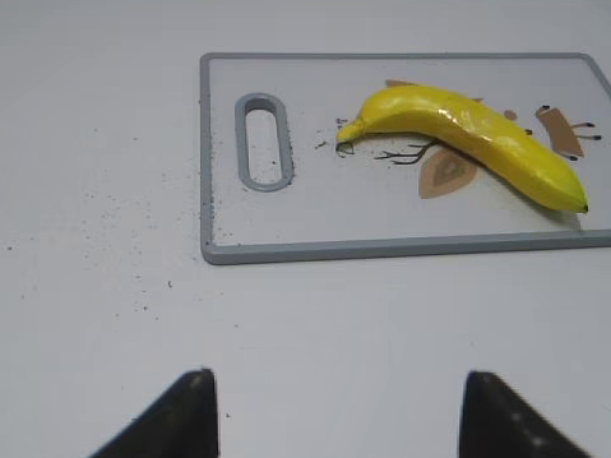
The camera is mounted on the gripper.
(1) Test item: indicate whether the board located at (225, 156) is located left or right of the gripper.
A. left
B. right
Solution: A
(2) How far forward must the end effector still travel before its fingertips come level with the board located at (225, 156)?
A. 9 centimetres
B. 37 centimetres
C. 75 centimetres
D. 19 centimetres
Solution: B
